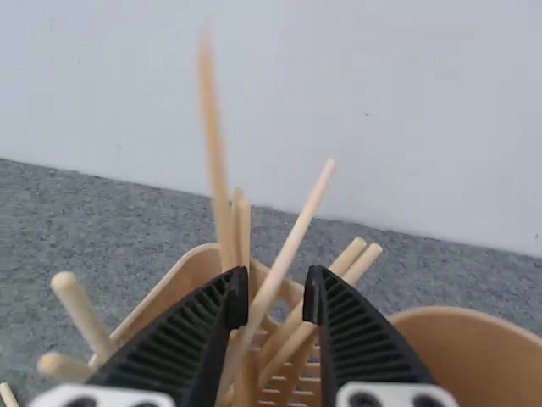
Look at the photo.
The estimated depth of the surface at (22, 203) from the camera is 35 cm.
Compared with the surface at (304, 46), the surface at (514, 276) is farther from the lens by 5 cm.
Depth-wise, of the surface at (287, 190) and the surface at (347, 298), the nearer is the surface at (347, 298).
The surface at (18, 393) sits 24 cm from the camera.
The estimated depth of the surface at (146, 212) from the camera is 36 cm.
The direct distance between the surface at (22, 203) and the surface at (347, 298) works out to 35 cm.
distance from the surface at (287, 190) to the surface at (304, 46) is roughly 14 cm
